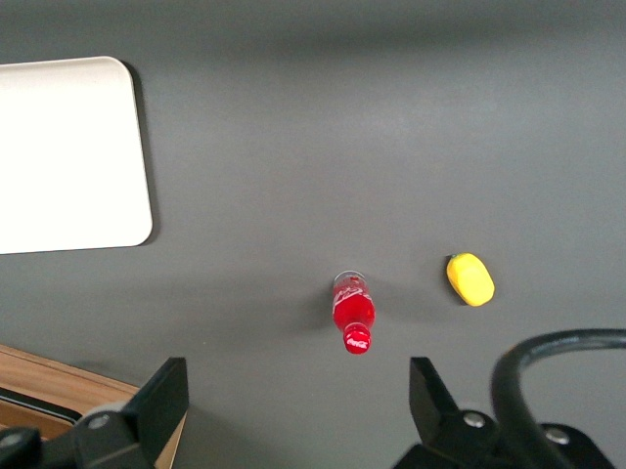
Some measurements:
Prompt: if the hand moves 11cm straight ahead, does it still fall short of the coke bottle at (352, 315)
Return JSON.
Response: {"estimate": true}

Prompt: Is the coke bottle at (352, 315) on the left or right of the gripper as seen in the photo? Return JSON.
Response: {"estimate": "right"}

